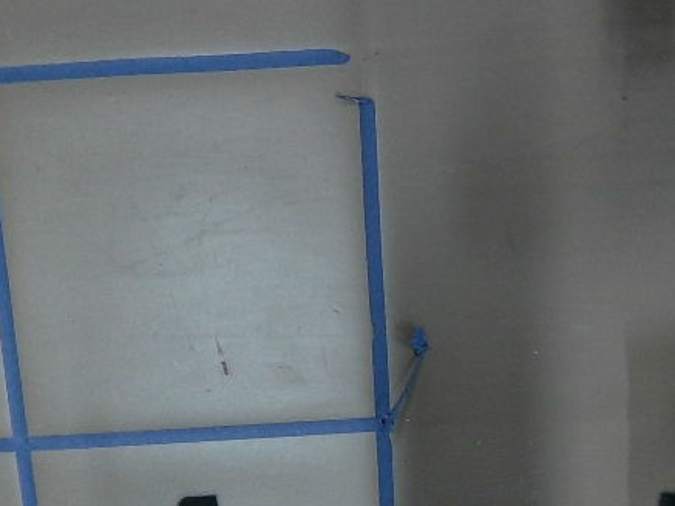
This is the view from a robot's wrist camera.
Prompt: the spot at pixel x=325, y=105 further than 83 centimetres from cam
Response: No

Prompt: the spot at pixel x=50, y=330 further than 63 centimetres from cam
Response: No

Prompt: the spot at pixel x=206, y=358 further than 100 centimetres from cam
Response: No

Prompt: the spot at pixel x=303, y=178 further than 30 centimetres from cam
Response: Yes

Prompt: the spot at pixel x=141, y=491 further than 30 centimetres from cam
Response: Yes

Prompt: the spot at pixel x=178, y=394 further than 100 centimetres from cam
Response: No

